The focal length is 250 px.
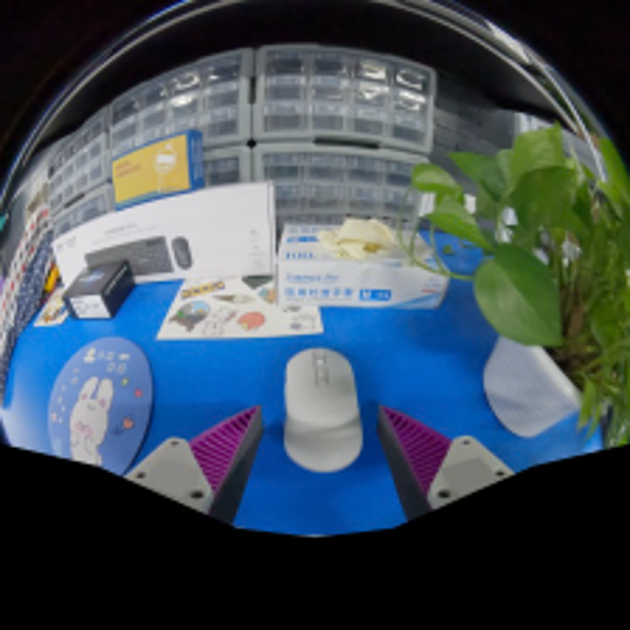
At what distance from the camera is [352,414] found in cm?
17.3

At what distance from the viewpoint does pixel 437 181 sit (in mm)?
130

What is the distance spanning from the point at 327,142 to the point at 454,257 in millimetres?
348

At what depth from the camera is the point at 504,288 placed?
4.24 inches

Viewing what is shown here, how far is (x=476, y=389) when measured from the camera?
0.217 m

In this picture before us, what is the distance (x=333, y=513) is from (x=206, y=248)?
1.151 ft

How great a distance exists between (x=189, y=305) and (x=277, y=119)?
0.293m

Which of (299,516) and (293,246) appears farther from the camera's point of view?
(293,246)

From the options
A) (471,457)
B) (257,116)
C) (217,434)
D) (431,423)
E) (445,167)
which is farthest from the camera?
(445,167)

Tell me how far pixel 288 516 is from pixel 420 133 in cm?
49.3

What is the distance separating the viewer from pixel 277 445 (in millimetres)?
180

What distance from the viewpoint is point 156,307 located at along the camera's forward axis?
0.303 meters

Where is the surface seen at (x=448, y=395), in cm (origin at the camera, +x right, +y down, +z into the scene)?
(13.6, 8.3, 21.5)

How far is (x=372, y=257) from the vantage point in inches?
11.00

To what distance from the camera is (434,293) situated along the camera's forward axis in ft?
0.983

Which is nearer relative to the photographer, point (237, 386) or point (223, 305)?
point (237, 386)

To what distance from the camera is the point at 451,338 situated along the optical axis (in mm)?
276

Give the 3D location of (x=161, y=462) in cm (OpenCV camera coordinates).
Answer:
(-6.5, 6.3, 7.3)

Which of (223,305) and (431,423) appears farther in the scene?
(223,305)

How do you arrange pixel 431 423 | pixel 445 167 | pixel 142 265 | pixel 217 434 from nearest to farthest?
pixel 217 434 → pixel 431 423 → pixel 142 265 → pixel 445 167

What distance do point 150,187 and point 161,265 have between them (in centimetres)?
13.1

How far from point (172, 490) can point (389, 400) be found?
0.198 m

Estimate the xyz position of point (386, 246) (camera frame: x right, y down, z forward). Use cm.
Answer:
(9.0, -8.6, 29.5)
